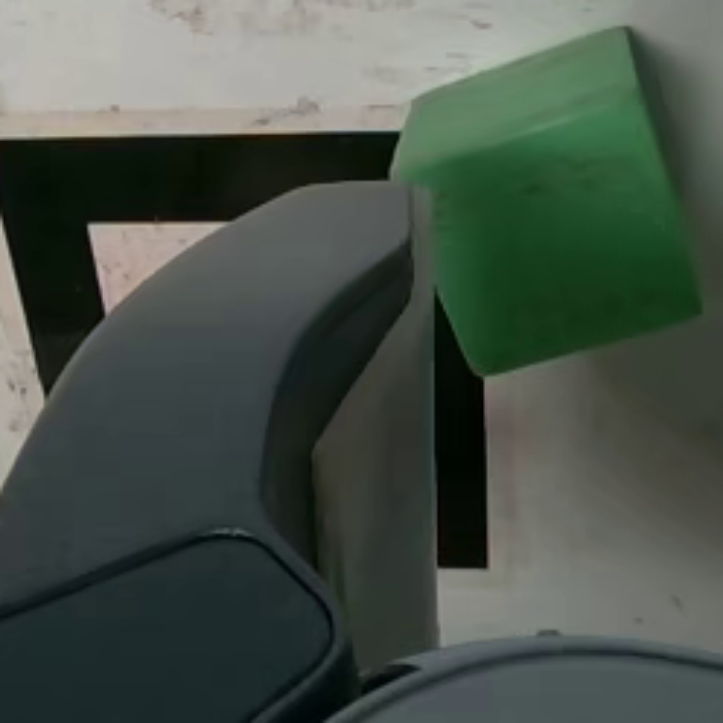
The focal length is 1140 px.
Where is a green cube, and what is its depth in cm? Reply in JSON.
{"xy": [558, 223], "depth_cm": 18.1}
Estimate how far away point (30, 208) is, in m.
0.232
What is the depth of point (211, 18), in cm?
20.7
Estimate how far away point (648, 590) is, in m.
0.264
